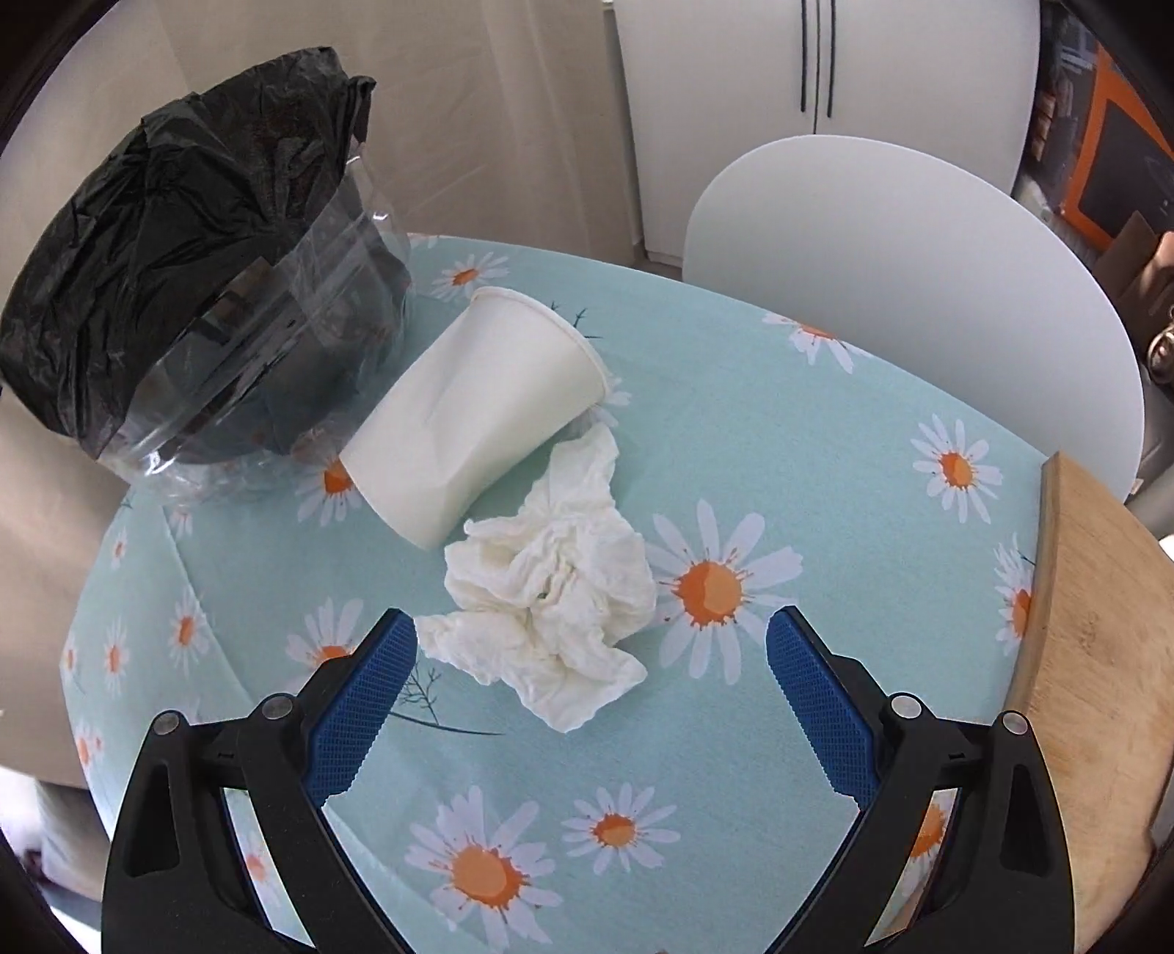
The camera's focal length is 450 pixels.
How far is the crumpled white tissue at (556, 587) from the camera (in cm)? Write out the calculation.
True size ~ 6.7 cm
Opposite edges: (497, 517), (639, 683)
Size in the image = sqrt((639 - 497)**2 + (683 - 517)**2) = 218 px
Depth = focal length * true size / size in the image = 450 * 6.7 / 218 = 13.8 cm
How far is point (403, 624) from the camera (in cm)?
10.2
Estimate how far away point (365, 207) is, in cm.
17.4
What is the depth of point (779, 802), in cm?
11.4
